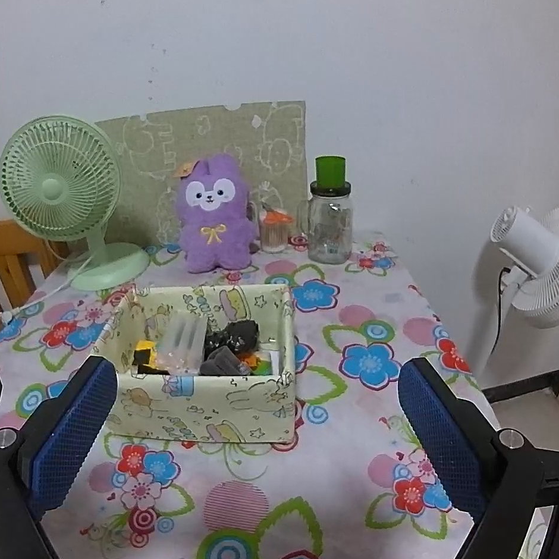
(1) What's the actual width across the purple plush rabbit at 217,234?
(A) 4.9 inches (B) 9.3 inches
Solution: (A) 4.9 inches
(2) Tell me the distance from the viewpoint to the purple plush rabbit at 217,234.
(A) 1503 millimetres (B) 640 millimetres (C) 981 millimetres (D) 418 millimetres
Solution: (B) 640 millimetres
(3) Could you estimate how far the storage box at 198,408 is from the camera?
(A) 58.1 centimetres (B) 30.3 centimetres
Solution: (B) 30.3 centimetres
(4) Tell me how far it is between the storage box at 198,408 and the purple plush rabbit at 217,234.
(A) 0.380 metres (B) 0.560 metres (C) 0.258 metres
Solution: (A) 0.380 metres
